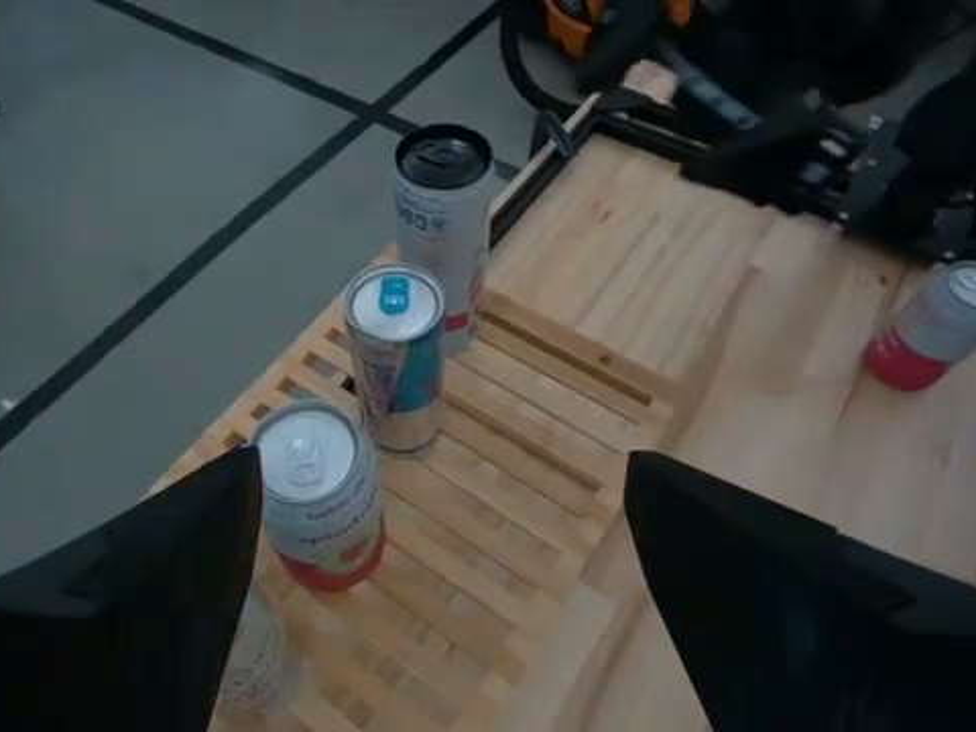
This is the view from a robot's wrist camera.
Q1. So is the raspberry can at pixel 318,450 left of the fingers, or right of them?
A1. left

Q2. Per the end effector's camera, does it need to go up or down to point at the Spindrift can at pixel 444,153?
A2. up

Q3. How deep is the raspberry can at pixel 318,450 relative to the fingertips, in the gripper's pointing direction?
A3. 17.7 centimeters

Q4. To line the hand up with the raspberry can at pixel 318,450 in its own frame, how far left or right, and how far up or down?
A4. 4.9 centimeters to the left and 8.3 centimeters down

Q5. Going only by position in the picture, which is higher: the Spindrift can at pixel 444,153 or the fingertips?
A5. the Spindrift can at pixel 444,153

